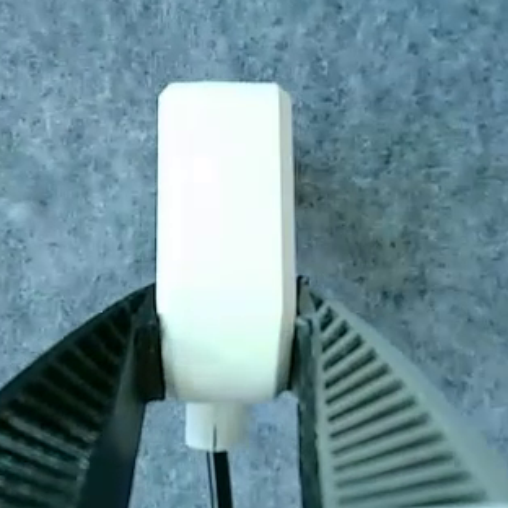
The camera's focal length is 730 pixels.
open gripper how much for the white corded block at (225,289), in centimeters? Leave out the unit.
Answer:
2.2
Guess how far the white corded block at (225,289) is from the lens. Give it in centimeters. Leave out the unit.
Answer:
11.6
What length does the white corded block at (225,289) have, in centimeters? Leave out the unit.
Answer:
6.2
